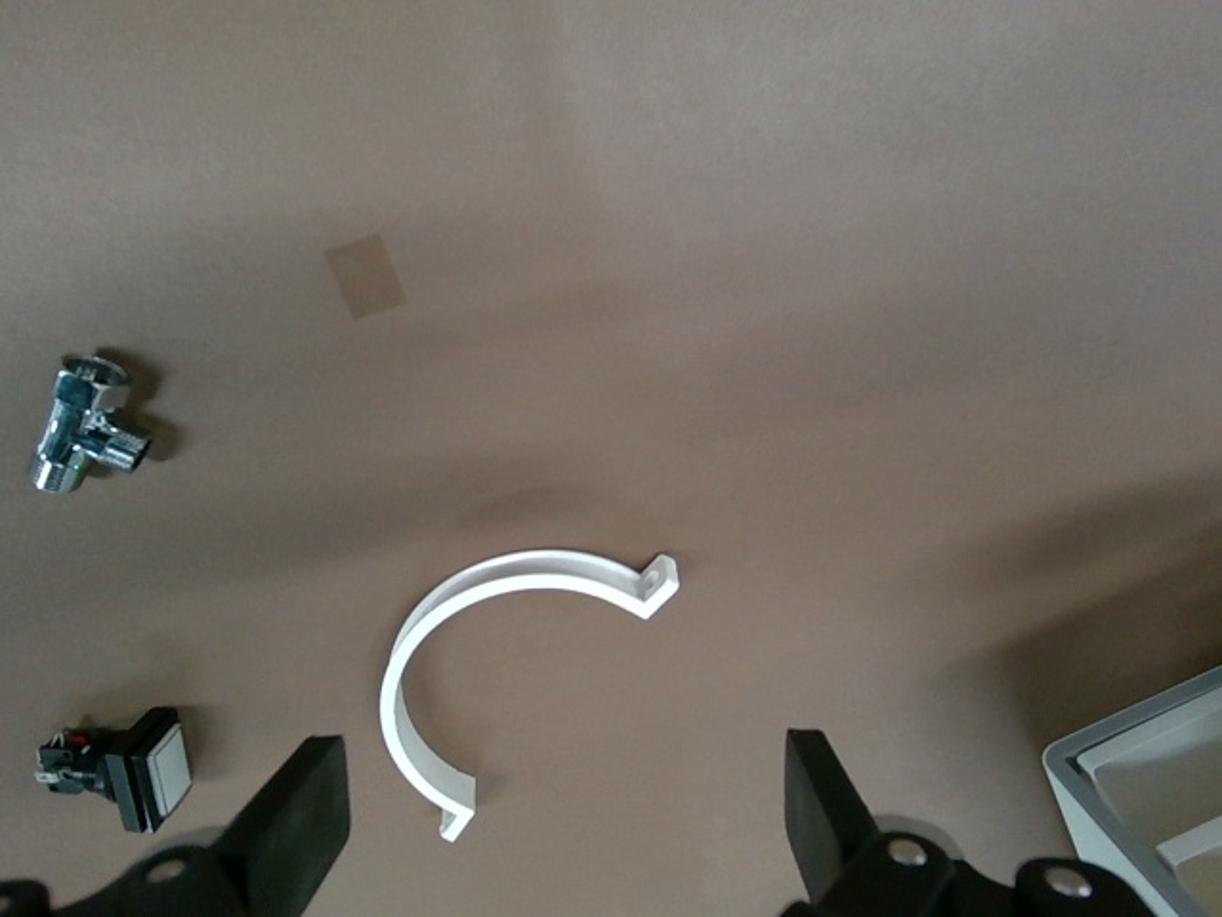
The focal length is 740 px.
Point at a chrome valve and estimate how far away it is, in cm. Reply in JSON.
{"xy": [88, 421], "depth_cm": 29.6}
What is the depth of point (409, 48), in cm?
27.4
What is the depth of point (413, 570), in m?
0.358
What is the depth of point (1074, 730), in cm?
46.2
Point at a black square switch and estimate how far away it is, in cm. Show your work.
Pixel: (119, 770)
Edges: (103, 728), (128, 830)
Size in pixels = √((128 − 103)² + (830 − 728)²) = 105 px
Actual size ≈ 5.1 cm
Depth = focal length × actual size / size in pixels = 740 × 5.1 / 105 = 35.9 cm
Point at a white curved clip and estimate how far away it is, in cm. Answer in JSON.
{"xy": [424, 619], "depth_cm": 35.0}
